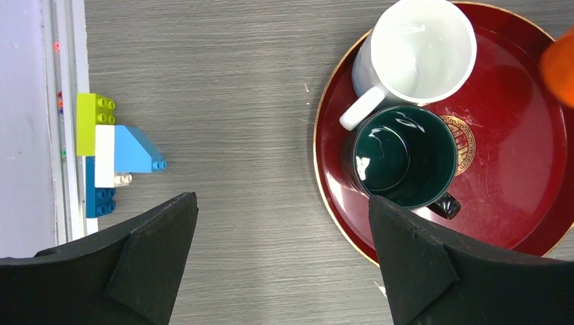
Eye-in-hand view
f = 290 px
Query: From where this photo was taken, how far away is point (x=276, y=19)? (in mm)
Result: 326 millimeters
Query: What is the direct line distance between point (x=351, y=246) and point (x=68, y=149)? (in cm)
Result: 35 centimeters
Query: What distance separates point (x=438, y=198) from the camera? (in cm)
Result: 24 centimeters
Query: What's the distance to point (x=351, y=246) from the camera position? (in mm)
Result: 332 millimeters
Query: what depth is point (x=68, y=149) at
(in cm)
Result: 34 centimeters
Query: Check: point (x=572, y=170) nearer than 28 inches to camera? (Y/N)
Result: Y
